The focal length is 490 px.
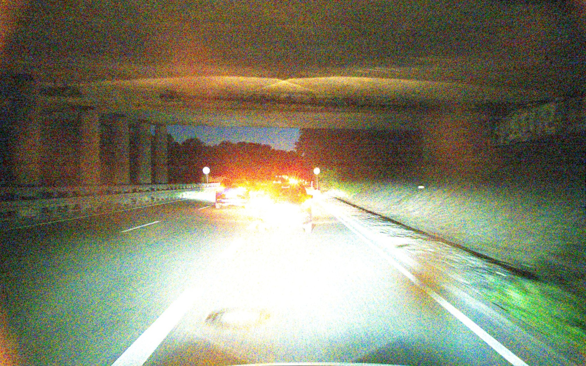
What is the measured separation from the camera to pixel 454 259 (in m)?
9.63

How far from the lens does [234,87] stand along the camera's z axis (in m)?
23.0

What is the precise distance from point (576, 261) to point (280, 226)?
7139mm

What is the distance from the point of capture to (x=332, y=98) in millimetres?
29055

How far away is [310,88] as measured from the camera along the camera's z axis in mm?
23577

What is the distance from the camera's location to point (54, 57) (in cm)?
1594

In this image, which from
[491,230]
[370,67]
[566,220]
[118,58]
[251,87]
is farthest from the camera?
[251,87]

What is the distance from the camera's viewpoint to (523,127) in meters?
29.3

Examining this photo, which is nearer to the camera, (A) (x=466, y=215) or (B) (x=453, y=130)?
(A) (x=466, y=215)

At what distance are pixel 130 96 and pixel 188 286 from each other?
20764 mm

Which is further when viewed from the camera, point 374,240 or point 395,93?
point 395,93

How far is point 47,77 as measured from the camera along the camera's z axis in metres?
20.0

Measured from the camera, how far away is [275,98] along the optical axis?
2809 cm

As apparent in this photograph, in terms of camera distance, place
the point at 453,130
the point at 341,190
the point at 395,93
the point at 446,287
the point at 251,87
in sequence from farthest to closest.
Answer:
the point at 341,190, the point at 453,130, the point at 395,93, the point at 251,87, the point at 446,287

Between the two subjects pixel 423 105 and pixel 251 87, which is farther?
pixel 423 105

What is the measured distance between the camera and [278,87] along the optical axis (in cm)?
2318

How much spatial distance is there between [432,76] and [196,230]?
36.3 feet

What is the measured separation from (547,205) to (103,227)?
13.8 meters

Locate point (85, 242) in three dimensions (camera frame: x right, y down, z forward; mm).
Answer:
(-5268, 1482, 12259)

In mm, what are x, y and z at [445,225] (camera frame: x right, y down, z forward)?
(5498, 1618, 18354)

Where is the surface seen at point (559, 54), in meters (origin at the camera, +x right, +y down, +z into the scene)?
(8.26, -3.77, 15.57)

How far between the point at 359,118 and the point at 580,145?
16.7 m

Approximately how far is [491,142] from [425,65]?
18.5 meters
